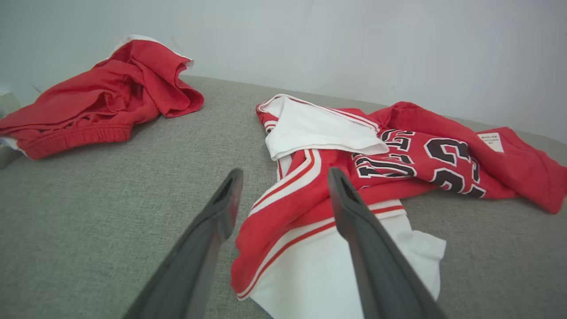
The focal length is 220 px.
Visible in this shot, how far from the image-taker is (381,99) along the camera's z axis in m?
0.580

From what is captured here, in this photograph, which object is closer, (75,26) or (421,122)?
(421,122)

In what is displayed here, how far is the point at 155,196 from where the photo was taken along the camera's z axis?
178mm

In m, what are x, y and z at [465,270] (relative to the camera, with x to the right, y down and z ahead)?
(0.149, 0.095, 0.169)

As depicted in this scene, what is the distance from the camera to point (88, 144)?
211mm

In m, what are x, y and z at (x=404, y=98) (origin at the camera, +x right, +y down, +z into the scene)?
(0.328, -0.149, 0.576)

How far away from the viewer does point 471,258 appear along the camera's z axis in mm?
177

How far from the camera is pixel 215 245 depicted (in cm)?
7.5

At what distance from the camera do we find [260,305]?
13.7 cm

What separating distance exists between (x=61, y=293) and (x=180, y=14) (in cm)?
53.2

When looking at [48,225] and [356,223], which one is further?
[48,225]

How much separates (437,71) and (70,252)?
2.363ft

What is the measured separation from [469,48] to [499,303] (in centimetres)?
57.8

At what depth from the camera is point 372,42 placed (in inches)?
19.59

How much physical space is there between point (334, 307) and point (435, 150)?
6.83 inches

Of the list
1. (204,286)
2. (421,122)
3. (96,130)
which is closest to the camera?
(204,286)

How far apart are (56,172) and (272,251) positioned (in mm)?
205

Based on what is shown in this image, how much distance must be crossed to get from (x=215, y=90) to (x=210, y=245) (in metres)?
0.318

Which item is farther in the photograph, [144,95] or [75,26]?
[75,26]

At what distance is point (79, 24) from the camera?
1.554ft

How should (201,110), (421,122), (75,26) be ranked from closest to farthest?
(421,122)
(201,110)
(75,26)

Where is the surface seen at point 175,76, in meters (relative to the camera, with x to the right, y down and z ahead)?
(-0.131, -0.094, 0.263)

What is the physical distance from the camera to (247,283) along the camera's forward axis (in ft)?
0.426
